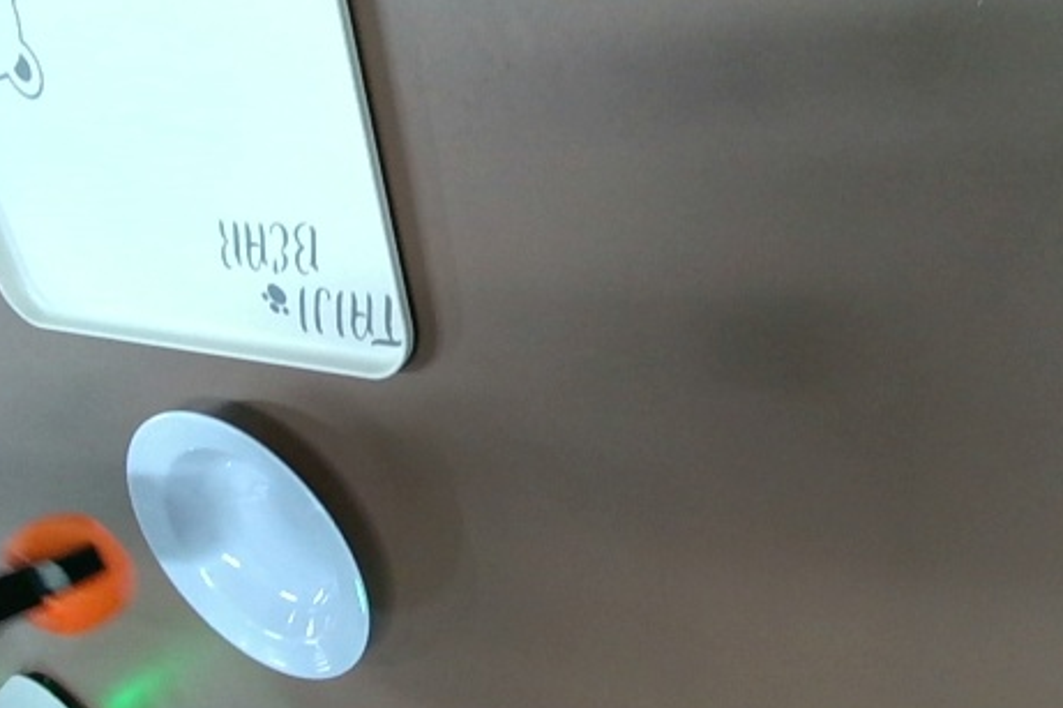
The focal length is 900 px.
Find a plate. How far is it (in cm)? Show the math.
Pixel: (236, 529)
Opposite edges: (136, 433), (359, 656)
Size in the image = √((359 − 136)² + (656 − 433)²) = 315 px
Real size ≈ 21.9 cm
Distance from the camera = focal length × real size / size in the image = 900 × 21.9 / 315 = 62.6 cm
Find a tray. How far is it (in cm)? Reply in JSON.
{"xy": [127, 56], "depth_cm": 49.1}
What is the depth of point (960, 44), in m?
0.312
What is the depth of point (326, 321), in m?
0.520
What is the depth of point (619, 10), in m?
0.361
